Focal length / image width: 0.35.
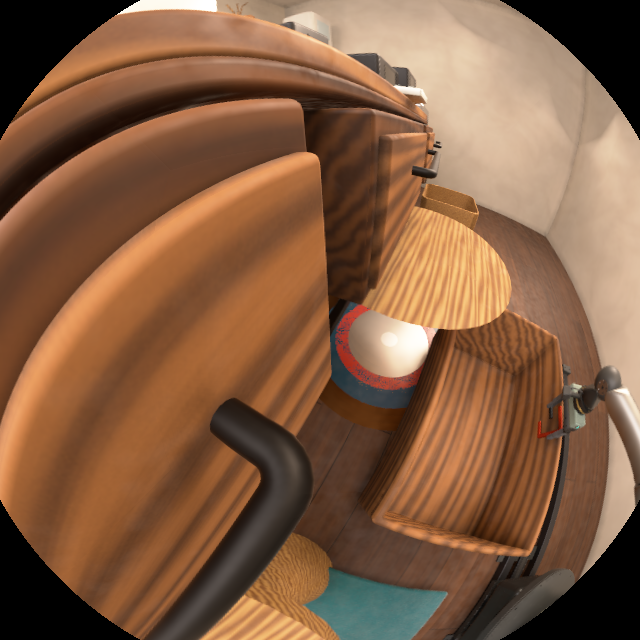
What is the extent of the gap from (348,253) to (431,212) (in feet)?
1.898

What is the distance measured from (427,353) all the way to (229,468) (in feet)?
2.829

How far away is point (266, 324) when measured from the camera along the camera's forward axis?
0.312 feet

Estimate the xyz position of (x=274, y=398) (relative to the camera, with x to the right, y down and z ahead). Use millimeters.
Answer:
(-28, 49, 129)

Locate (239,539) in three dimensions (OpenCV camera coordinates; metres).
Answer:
(-0.021, 0.058, 0.035)

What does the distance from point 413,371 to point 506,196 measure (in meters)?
2.528

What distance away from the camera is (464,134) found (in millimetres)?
1385

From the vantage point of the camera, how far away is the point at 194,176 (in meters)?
0.051

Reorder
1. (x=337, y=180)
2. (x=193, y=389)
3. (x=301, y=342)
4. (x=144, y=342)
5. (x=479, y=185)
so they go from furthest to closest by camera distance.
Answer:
(x=479, y=185) > (x=337, y=180) > (x=301, y=342) > (x=193, y=389) > (x=144, y=342)

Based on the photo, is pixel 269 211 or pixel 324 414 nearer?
pixel 269 211

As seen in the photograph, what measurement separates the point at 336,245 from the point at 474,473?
2.667ft

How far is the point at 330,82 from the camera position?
128 millimetres

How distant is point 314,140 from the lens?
0.621 feet

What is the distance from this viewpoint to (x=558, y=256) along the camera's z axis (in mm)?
1289

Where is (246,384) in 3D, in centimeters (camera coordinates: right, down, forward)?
(-3.4, 3.0, 9.5)

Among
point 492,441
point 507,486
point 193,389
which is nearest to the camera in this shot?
point 193,389

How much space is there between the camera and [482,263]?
0.463 m

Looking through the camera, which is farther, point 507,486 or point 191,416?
point 507,486

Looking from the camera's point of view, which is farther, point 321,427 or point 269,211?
point 321,427

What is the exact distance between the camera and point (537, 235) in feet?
5.041

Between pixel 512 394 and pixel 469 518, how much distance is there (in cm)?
51.6

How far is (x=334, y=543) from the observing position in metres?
0.418
